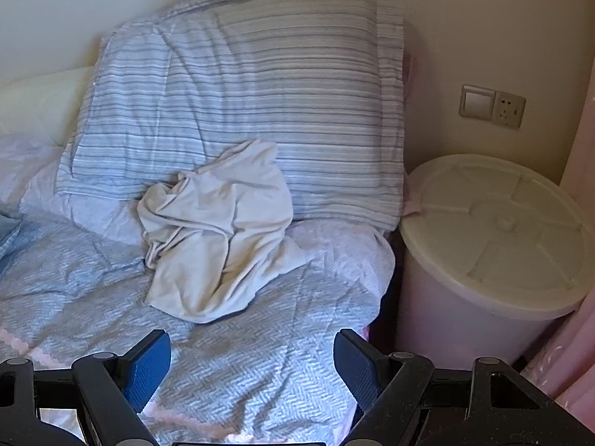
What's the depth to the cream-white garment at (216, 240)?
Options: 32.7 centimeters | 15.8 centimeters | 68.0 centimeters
68.0 centimeters
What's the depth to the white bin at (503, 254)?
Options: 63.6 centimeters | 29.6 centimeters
63.6 centimeters
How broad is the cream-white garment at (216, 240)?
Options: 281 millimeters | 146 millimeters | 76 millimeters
281 millimeters
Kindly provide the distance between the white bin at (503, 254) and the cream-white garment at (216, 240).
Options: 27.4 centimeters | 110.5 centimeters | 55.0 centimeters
55.0 centimeters
